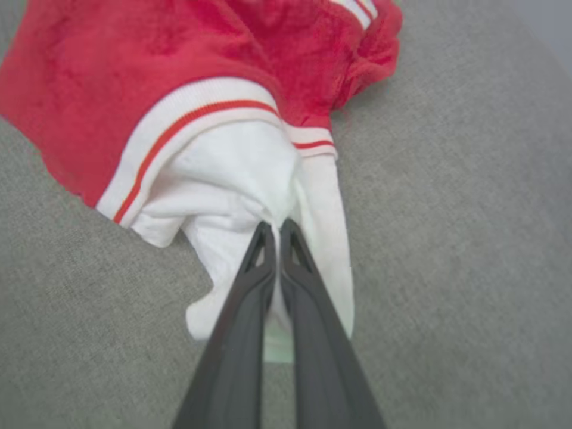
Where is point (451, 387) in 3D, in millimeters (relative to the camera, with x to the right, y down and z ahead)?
(90, 94, 157)

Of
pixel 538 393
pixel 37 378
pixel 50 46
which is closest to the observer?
pixel 50 46

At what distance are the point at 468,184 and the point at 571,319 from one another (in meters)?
0.10

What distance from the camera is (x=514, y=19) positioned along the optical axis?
0.23 metres

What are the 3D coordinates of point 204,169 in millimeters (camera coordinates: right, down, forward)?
(-29, -16, 100)

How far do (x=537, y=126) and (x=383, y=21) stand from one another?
136mm

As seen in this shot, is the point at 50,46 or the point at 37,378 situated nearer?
the point at 50,46

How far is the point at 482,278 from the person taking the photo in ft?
0.56

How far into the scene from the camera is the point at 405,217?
0.17 metres

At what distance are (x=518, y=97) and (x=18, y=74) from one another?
293 millimetres

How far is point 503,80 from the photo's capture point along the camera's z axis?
0.678 ft

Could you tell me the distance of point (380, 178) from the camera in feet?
0.56

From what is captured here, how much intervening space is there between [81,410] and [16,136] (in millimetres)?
156

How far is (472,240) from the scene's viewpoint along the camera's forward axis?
0.570 ft

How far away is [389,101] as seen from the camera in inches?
7.22

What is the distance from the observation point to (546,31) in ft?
0.77

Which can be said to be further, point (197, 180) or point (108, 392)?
point (108, 392)

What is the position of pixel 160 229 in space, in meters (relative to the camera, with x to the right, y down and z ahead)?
(-0.056, 0.007, 0.127)

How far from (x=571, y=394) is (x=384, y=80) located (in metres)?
0.22

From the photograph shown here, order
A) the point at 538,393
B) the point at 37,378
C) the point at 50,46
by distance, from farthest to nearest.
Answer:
the point at 538,393
the point at 37,378
the point at 50,46

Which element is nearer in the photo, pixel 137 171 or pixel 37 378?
pixel 137 171

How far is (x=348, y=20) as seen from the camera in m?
0.14
